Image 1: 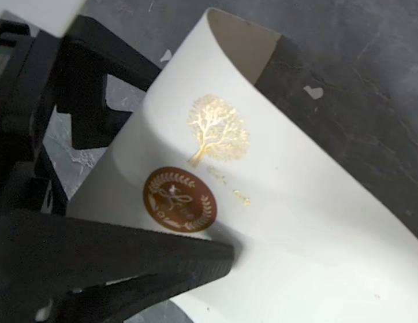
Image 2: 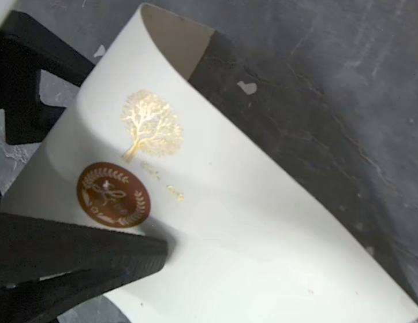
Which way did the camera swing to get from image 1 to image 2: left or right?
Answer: right
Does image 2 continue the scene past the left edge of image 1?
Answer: no
